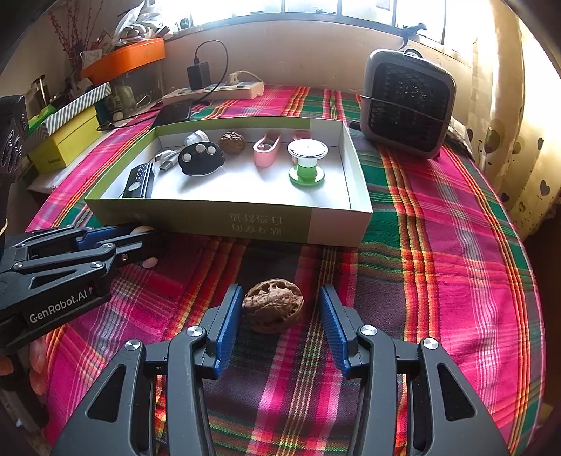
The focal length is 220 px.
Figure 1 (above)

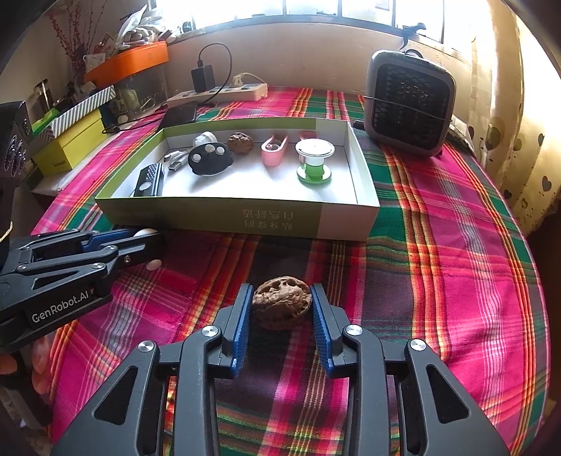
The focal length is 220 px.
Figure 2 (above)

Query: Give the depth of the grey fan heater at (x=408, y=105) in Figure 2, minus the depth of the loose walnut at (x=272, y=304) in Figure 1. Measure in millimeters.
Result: 91 millimetres
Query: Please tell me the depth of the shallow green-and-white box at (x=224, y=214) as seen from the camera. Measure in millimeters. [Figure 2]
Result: 144 millimetres
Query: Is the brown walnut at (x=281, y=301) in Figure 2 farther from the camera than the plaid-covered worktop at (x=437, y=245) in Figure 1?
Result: no
